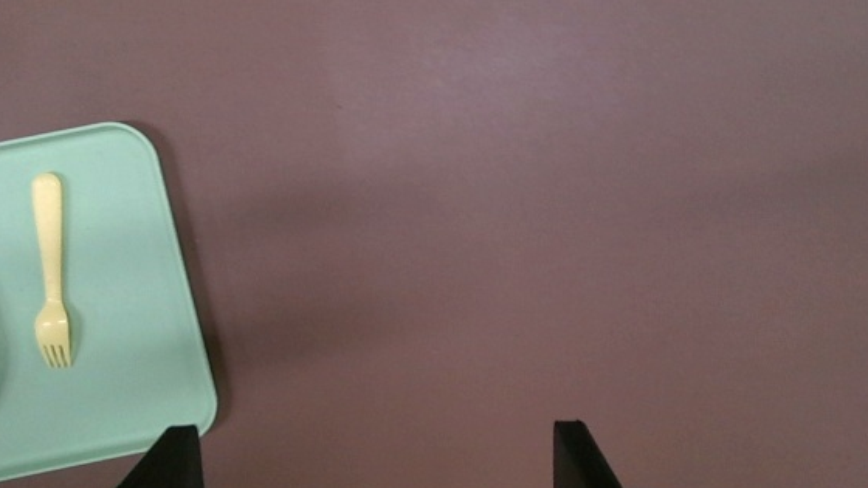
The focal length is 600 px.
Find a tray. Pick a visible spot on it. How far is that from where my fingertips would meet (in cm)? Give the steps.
Where the fingertips would meet: pixel (378, 431), depth ≈ 16.4 cm
Tray: pixel (134, 349), depth ≈ 48.6 cm
Forward = object depth - fingertip depth = 48.6 - 16.4 = 32.2 cm
Right of the fingertips ≈ -22.0 cm
Down from the fingertips ≈ 5.1 cm
Total distance = √(forward² + right² + down²) = √(32.2² + (-22.0)² + 5.1²) = 39.3 cm
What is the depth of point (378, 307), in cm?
49.4
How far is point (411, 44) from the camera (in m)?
0.467
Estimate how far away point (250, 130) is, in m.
0.470
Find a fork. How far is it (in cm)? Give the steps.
Pixel: (51, 270)
Edges: (49, 172), (53, 366)
Apparent span = √((53 - 49)² + (366 - 172)²) = 194 px
Actual span ≈ 15.8 cm
Depth = focal length × actual span / apparent span = 600 × 15.8 / 194 = 48.9 cm
